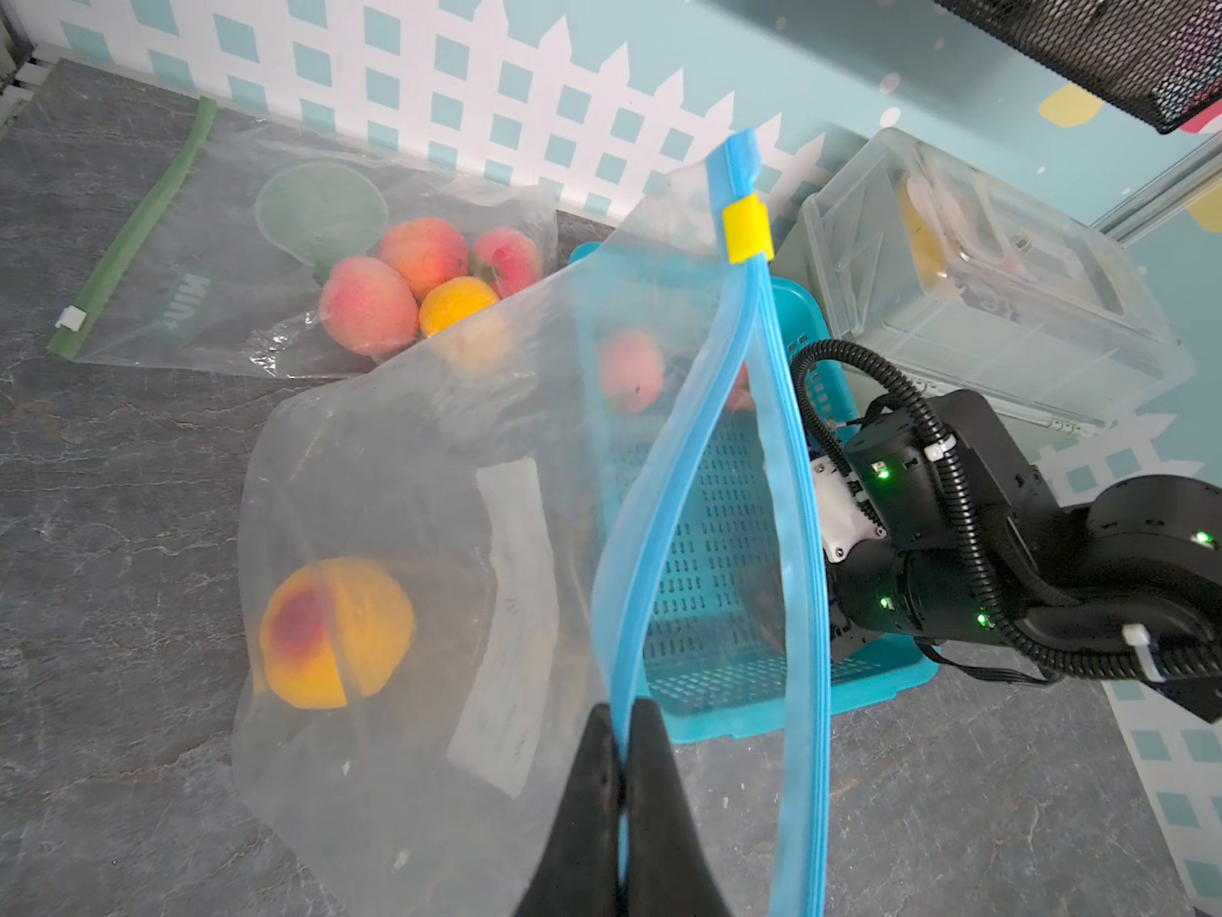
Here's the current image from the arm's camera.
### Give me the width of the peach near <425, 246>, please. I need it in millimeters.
60 mm

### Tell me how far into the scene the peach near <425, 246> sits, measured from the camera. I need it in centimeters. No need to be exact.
42 cm

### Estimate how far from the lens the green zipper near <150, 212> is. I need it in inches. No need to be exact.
16 in

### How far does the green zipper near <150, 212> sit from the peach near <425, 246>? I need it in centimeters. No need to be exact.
21 cm

